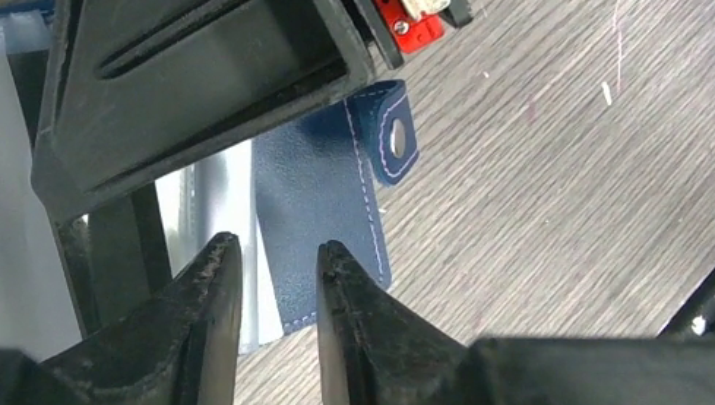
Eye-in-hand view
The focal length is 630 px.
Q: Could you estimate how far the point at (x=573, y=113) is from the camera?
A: 0.229m
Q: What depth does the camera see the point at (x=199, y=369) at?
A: 0.078m
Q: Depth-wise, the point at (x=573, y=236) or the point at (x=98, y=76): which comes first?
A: The point at (x=98, y=76)
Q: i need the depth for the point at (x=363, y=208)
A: 0.186m
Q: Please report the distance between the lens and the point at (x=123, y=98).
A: 0.119m
